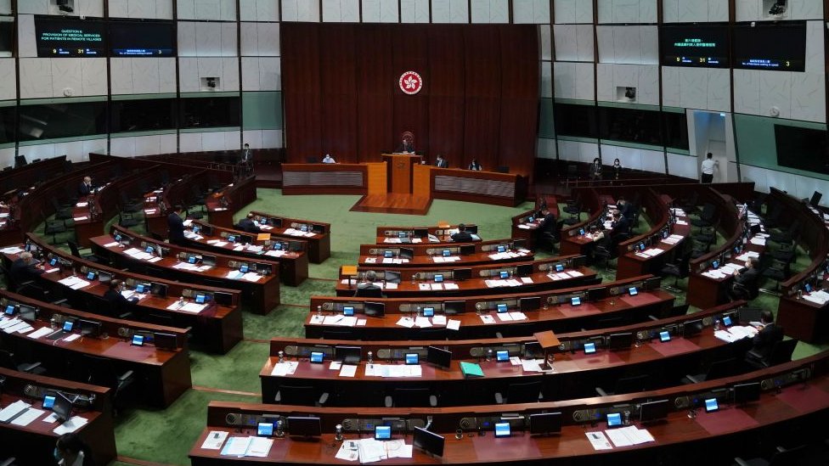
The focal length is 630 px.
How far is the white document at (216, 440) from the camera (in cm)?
616.8
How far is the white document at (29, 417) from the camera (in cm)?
654.3
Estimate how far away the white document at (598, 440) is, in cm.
619.1
